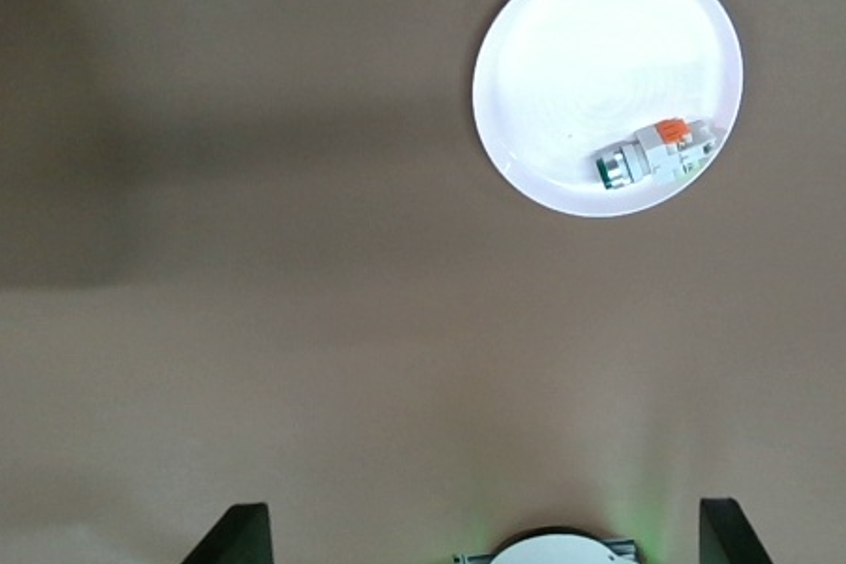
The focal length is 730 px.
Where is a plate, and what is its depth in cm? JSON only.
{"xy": [614, 45], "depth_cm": 49.2}
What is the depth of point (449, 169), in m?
0.532
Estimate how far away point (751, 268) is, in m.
0.595
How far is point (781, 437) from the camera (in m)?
0.695
